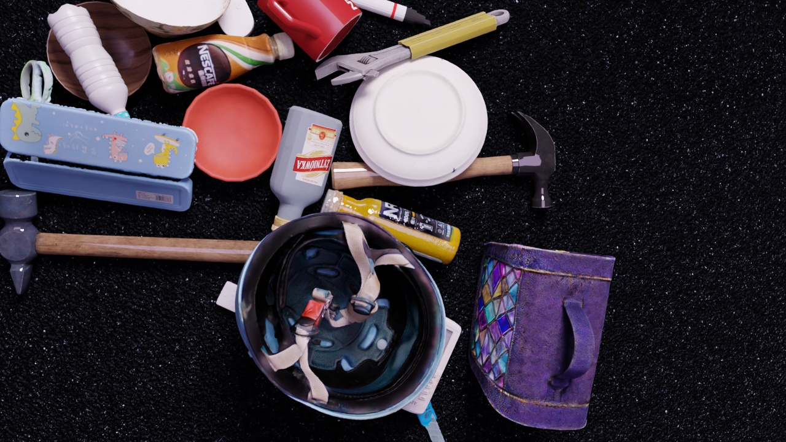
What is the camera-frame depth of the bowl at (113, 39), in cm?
69.3
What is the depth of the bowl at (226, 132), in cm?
72.2
